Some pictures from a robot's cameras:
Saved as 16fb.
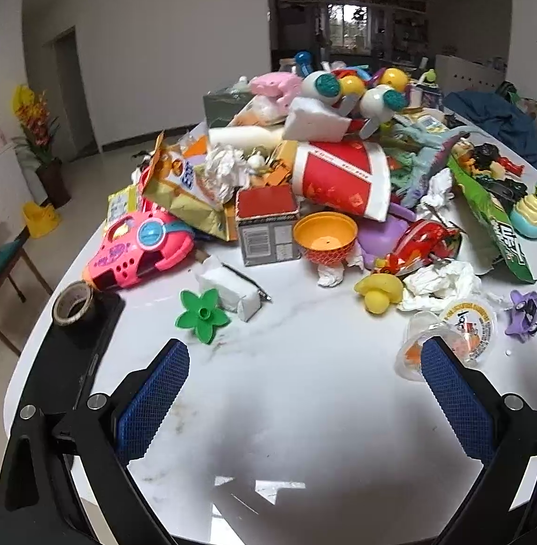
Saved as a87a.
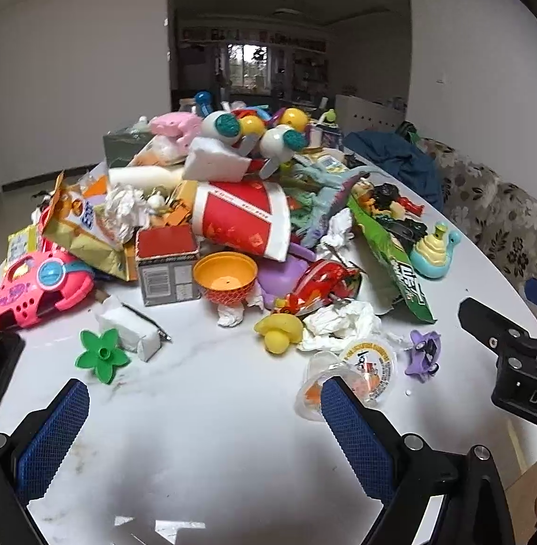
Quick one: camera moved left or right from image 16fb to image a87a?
right
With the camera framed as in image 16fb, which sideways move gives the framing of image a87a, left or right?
right
